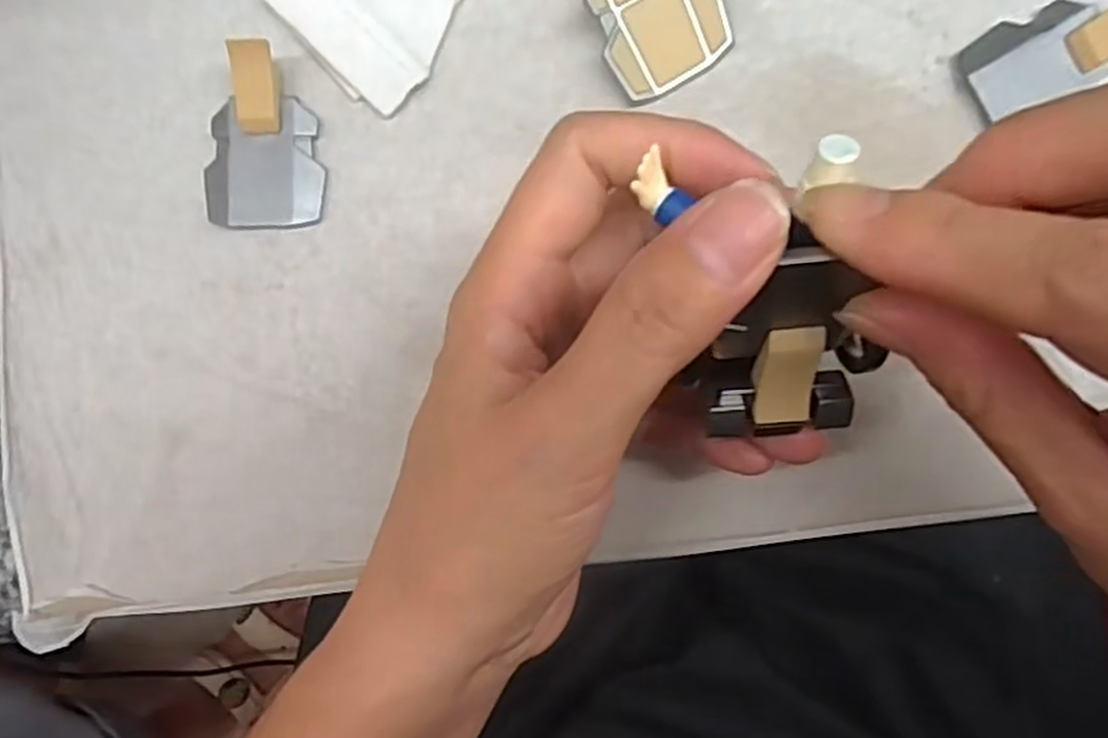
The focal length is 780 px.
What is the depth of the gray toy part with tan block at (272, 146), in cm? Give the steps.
Opposite edges: (263, 39), (263, 230)
Real span ~ 5.5 cm
Span in the image = 230 - 39 = 191 px
Depth = focal length * real span / span in the image = 780 * 5.5 / 191 = 22.5 cm
